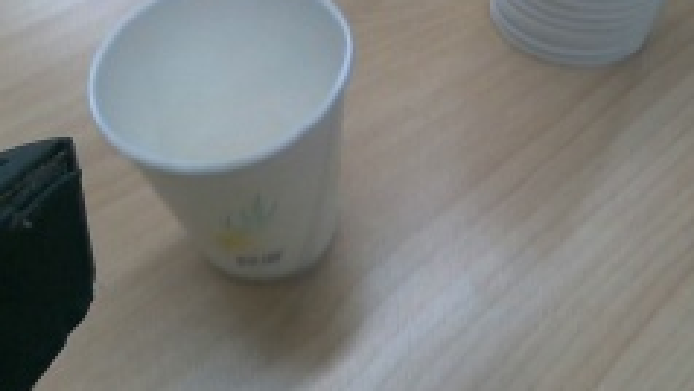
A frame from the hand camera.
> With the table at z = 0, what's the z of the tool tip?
~4.5 inches
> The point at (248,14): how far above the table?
~2.8 inches
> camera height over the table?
~7.8 inches
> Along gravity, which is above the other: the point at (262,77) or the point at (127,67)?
the point at (127,67)
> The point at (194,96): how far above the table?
~2.1 inches
